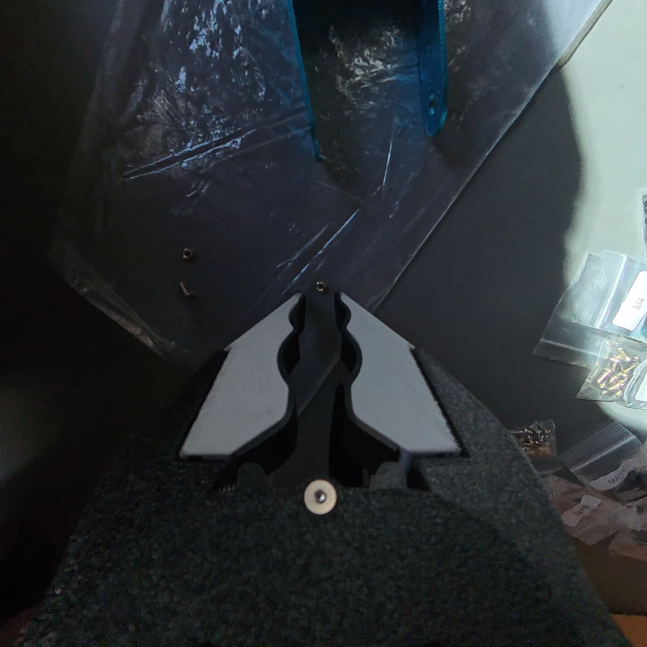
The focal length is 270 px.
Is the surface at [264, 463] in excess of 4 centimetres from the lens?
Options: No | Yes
Yes
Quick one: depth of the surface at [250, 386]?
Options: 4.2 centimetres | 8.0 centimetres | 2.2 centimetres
8.0 centimetres
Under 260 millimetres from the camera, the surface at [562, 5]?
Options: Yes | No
Yes
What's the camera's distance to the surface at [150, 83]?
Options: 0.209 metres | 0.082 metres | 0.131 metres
0.131 metres
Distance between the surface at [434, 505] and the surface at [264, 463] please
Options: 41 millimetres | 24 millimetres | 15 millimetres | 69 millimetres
41 millimetres
